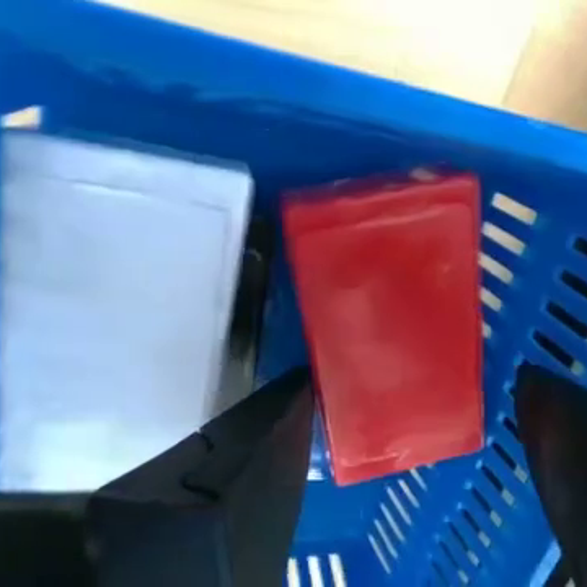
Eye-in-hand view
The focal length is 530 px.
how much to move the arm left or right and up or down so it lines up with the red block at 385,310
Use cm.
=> Left by 0.6 centimetres, up by 1.8 centimetres.
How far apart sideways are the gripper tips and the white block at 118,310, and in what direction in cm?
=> Left by 5.5 centimetres.
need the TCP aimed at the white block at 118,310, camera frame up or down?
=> Up.
